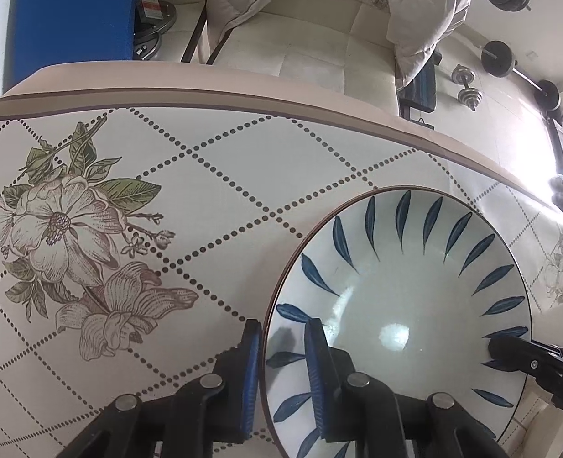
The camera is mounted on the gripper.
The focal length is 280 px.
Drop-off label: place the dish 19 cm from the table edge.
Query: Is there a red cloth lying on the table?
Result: No
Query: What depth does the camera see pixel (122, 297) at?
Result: 13.6 cm.
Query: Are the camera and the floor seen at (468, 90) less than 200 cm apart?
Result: Yes.
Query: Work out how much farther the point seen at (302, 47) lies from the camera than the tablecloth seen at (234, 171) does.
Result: 37.5 cm.
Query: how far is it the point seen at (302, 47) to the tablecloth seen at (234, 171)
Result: 53.4 cm.
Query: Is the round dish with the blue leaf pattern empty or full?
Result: Empty
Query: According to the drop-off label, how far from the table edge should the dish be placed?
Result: The label says to place it 19 cm from the table edge.
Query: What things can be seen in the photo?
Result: Round dish, floral-covered table, gripper jaws, dumbbells, tiled floor
